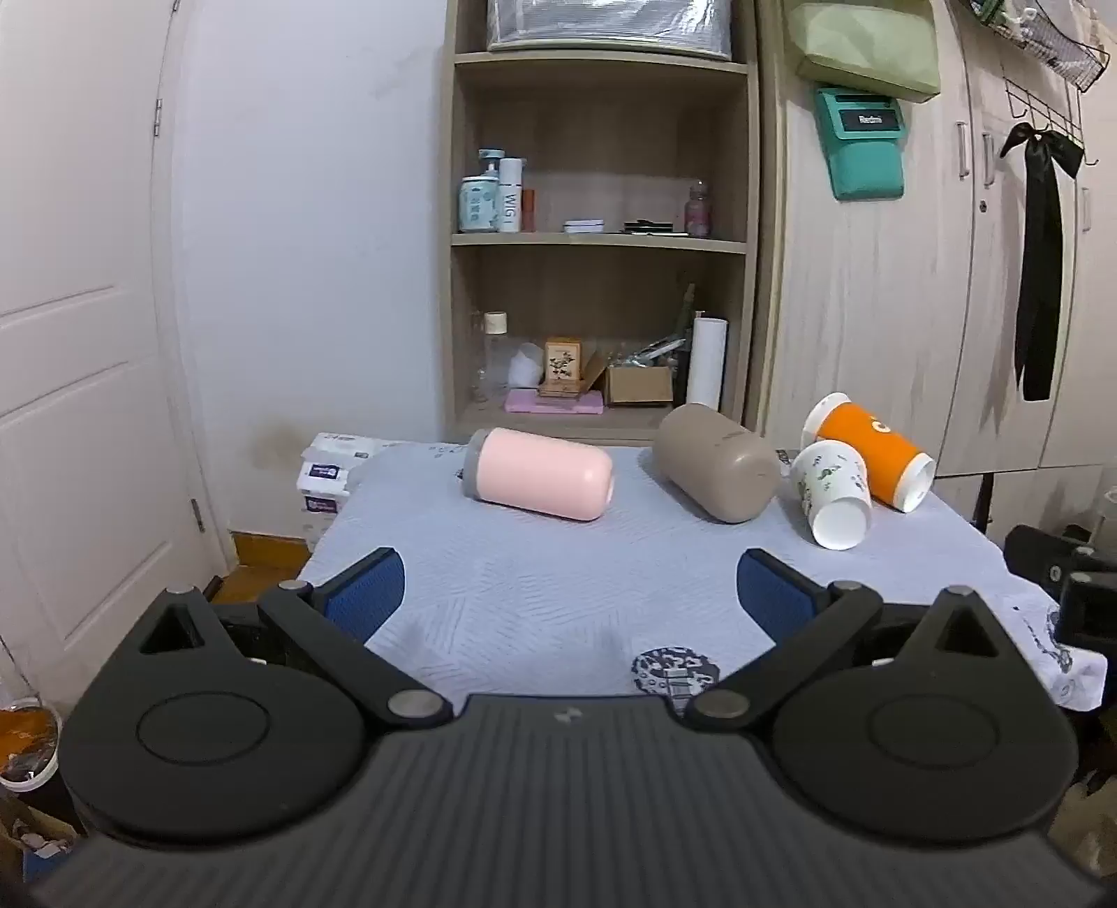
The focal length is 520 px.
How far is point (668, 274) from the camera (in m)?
1.022
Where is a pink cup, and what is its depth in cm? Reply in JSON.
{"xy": [525, 471], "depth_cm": 40.7}
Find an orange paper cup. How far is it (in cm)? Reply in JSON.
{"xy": [901, 474], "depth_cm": 41.4}
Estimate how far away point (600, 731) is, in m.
0.055
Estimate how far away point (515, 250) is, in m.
1.012
